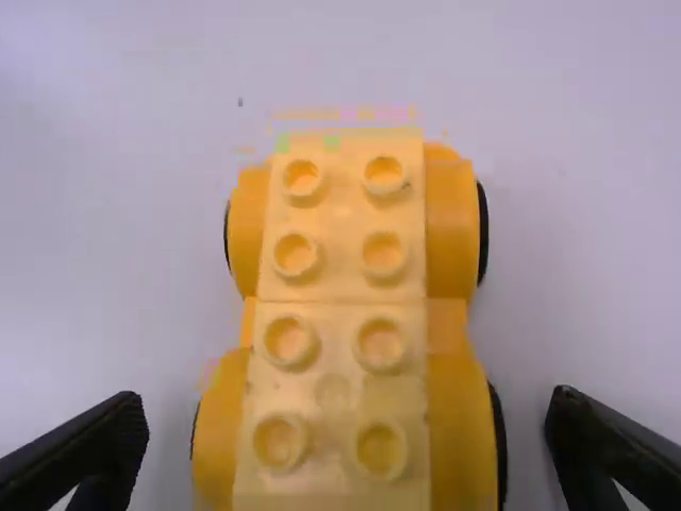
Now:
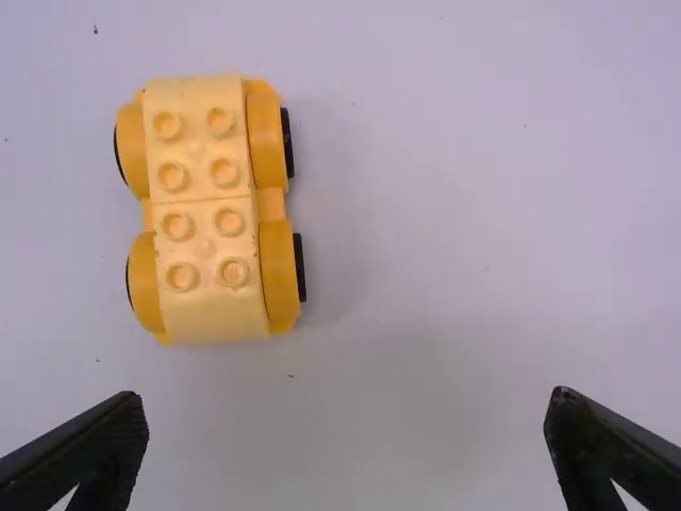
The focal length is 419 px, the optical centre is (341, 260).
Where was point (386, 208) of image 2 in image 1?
[634, 353]
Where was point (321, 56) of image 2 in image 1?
[519, 128]
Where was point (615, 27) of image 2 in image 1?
out of view
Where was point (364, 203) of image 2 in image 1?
[592, 341]
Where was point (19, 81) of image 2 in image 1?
[148, 152]
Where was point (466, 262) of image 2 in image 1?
out of view
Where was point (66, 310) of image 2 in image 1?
hidden
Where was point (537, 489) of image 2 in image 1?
out of view
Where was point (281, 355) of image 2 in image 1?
out of view
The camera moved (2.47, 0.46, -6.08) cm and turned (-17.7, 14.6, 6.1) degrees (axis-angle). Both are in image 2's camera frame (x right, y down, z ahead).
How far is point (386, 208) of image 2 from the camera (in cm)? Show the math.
Match in image 1: (634, 353)
Lens distortion: small
Without the rotation = (634, 353) rotated by (17.7, -14.6, -6.1) degrees = (495, 196)
Shift in x = 495 − 386 = 109 px
Pixels from centre = 495 − 341 = 154 px
Depth = (focal length × move right − pixels from centre × move ahead) ÷ shift = (419 × 2.47 − 154 × (-6.08)) ÷ 109 = (1034.93 − (-936.32)) ÷ 109 = 1971.25 ÷ 109 = 18.1 cm
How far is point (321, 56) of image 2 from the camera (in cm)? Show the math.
Match in image 1: (519, 128)
Lens distortion: small
Without the rotation = (519, 128) rotated by (17.7, -14.6, -6.1) degrees = (398, -34)
Shift in y = -34 − 56 = -90 px
Pixels from centre = -34 − 260 = -294 px
Depth = (focal length × move down − pixels from centre × move ahead) ÷ shift = (419 × 0.46 − (-294) × (-6.08)) ÷ (-90) = (192.74 − 1787.52) ÷ (-90) = -1594.78 ÷ (-90) = 17.7 cm
